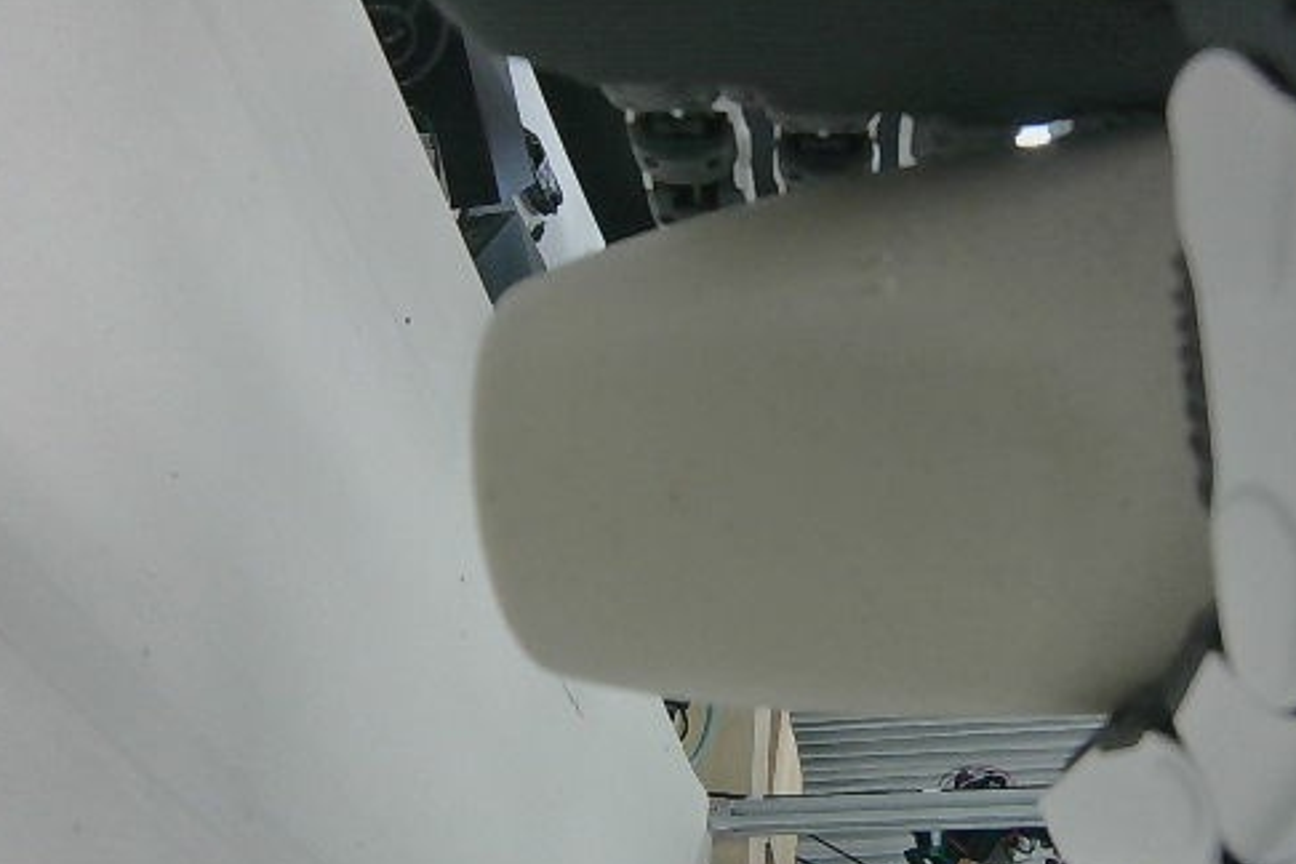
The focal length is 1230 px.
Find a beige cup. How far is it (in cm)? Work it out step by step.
Pixel: (846, 433)
Edges: (807, 194), (862, 716)
Apparent size = √((862 − 807)² + (716 − 194)²) = 525 px
Physical size ≈ 5.0 cm
Distance = focal length × physical size / apparent size = 1230 × 5.0 / 525 = 11.7 cm
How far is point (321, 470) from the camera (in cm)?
57.2
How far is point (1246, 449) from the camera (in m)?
0.083
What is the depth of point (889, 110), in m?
0.098
